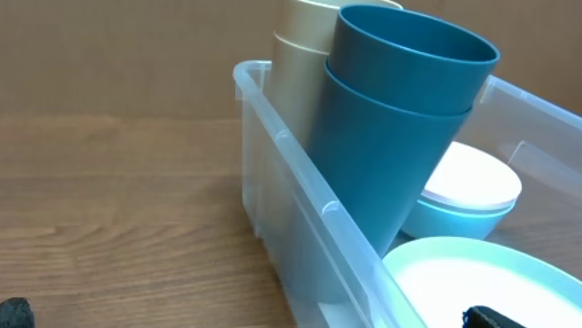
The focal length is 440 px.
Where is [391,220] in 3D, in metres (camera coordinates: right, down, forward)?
(0.065, 0.037, 0.291)

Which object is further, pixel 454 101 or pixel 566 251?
pixel 566 251

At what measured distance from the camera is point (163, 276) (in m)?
0.333

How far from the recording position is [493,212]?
1.227 ft

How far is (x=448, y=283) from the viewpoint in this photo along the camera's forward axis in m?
0.344

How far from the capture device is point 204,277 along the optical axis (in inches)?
13.41

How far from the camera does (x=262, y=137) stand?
319 mm

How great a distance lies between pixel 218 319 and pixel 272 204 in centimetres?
9.3

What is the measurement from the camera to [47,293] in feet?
0.982

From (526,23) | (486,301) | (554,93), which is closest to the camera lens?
(486,301)

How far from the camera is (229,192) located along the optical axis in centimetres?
45.5

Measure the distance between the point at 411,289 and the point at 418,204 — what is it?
3.15 inches

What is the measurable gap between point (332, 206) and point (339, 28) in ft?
0.322

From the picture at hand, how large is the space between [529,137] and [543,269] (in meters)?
0.133

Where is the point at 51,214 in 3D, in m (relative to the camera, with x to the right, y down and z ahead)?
(-0.219, 0.046, 0.376)

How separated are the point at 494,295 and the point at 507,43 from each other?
1.535 feet

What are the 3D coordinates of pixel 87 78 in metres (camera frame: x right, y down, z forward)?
(-0.268, -0.113, 0.550)

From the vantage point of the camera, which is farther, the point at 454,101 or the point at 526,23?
the point at 526,23

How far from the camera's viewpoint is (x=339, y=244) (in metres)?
0.200

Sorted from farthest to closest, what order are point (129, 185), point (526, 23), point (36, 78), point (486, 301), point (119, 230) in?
1. point (526, 23)
2. point (36, 78)
3. point (129, 185)
4. point (119, 230)
5. point (486, 301)

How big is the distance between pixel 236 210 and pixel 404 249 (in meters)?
0.166

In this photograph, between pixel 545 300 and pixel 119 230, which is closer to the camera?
pixel 545 300

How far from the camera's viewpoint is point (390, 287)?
0.581 feet
